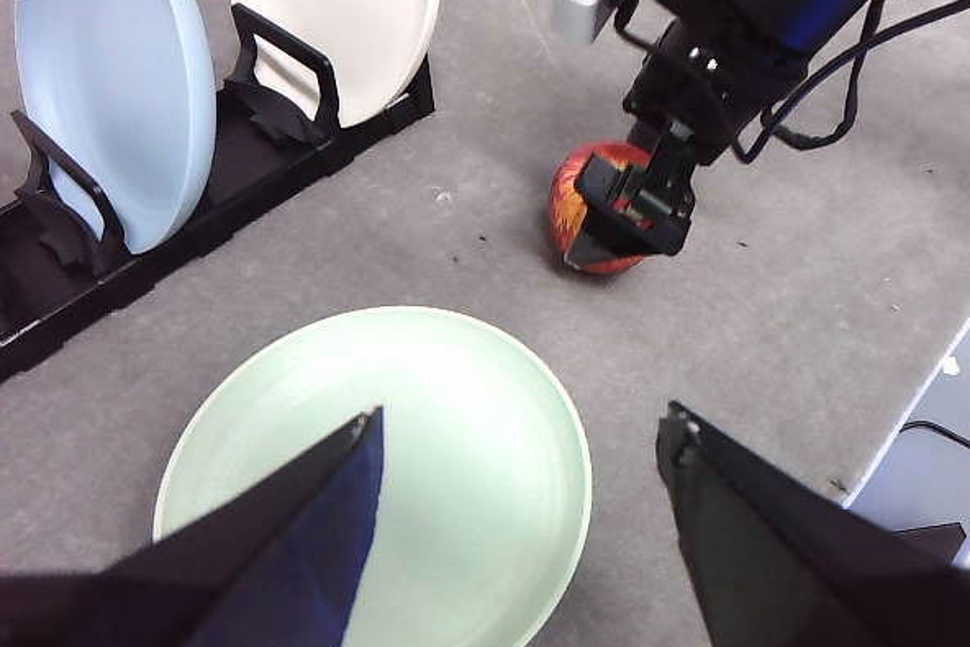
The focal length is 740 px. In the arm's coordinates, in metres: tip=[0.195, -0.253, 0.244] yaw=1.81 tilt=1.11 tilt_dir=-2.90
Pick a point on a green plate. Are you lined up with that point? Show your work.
Green plate: at (431, 459)
Where the gripper would land if lowered vertically: below the picture
Offset right in the picture ≈ -0.049 m
Offset up in the picture ≈ 0.120 m
Picture right, in the arm's axes = (cos(yaw), sin(yaw)) = (cos(1.81), sin(1.81)) = (-0.237, 0.972)
Picture up, in the arm's axes = (-sin(yaw), cos(yaw)) = (-0.972, -0.237)
Move = offset right × picture right + offset up × picture up = -0.049 × (-0.237, 0.972) + 0.120 × (-0.972, -0.237) = (-0.105, -0.076) m
New position = tip + move = (0.195, -0.253) + (-0.105, -0.076) = (0.090, -0.329) m
Length of the move = √((-0.105)² + (-0.076)²) = 0.130 m
Lined up (within 0.02 m)? 0.130 ≥ 0.02, so no
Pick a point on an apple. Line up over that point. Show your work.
Apple: at (580, 213)
Where the gripper would land if lowered vertically: below the picture
Offset right in the picture ≈ 0.031 m
Offset up in the picture ≈ 0.242 m
Picture right, in the arm's axes = (cos(yaw), sin(yaw)) = (cos(1.81), sin(1.81)) = (-0.237, 0.972)
Picture up, in the arm's axes = (-sin(yaw), cos(yaw)) = (-0.972, -0.237)
Move = offset right × picture right + offset up × picture up = 0.031 × (-0.237, 0.972) + 0.242 × (-0.972, -0.237) = (-0.243, -0.027) m
New position = tip + move = (0.195, -0.253) + (-0.243, -0.027) = (-0.048, -0.280) m
Length of the move = √((-0.243)² + (-0.027)²) = 0.244 m
Already lined up (within 0.02 m)? 0.244 ≥ 0.02, so no
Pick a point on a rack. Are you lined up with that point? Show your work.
Rack: at (185, 221)
Where the gripper would land if lowered vertically: below the picture
Offset right in the picture ≈ -0.191 m
Offset up in the picture ≈ 0.241 m
Picture right, in the arm's axes = (cos(yaw), sin(yaw)) = (cos(1.81), sin(1.81)) = (-0.237, 0.972)
Picture up, in the arm's axes = (-sin(yaw), cos(yaw)) = (-0.972, -0.237)
Move = offset right × picture right + offset up × picture up = -0.191 × (-0.237, 0.972) + 0.241 × (-0.972, -0.237) = (-0.189, -0.243) m
New position = tip + move = (0.195, -0.253) + (-0.189, -0.243) = (0.006, -0.496) m
Length of the move = √((-0.189)² + (-0.243)²) = 0.308 m
Lined up (within 0.02 m)? 0.308 ≥ 0.02, so no
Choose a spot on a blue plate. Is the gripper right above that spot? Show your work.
Blue plate: at (110, 58)
Where the gripper would land if lowered vertically: below the picture
Offset right in the picture ≈ -0.246 m
Offset up in the picture ≈ 0.332 m
Picture right, in the arm's axes = (cos(yaw), sin(yaw)) = (cos(1.81), sin(1.81)) = (-0.237, 0.972)
Picture up, in the arm's axes = (-sin(yaw), cos(yaw)) = (-0.972, -0.237)
Move = offset right × picture right + offset up × picture up = -0.246 × (-0.237, 0.972) + 0.332 × (-0.972, -0.237) = (-0.264, -0.318) m
New position = tip + move = (0.195, -0.253) + (-0.264, -0.318) = (-0.069, -0.571) m
Length of the move = √((-0.264)² + (-0.318)²) = 0.413 m
Lined up (within 0.02 m)? 0.413 ≥ 0.02, so no
